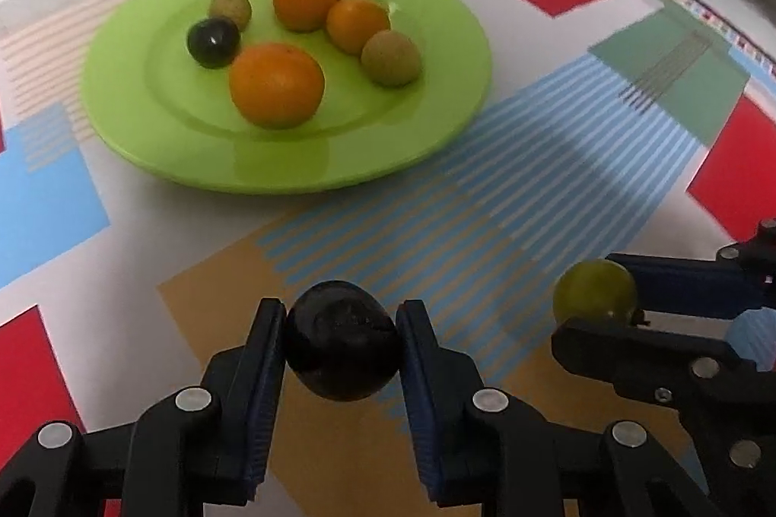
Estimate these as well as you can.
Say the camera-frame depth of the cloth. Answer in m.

0.185 metres

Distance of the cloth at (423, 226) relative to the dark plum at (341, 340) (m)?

0.092 metres

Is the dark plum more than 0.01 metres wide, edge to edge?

yep

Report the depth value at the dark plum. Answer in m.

0.102 metres

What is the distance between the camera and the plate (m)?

0.191 metres

